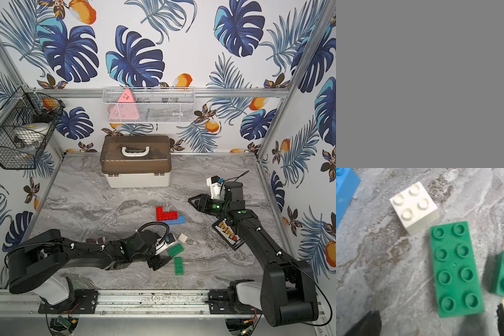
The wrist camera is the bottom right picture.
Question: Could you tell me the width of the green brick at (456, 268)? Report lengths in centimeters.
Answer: About 3.1 centimeters

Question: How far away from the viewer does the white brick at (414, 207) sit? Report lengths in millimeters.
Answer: About 126 millimeters

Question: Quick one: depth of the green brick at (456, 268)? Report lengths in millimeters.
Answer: About 107 millimeters

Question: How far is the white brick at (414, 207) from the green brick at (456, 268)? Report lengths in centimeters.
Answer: About 5.8 centimeters

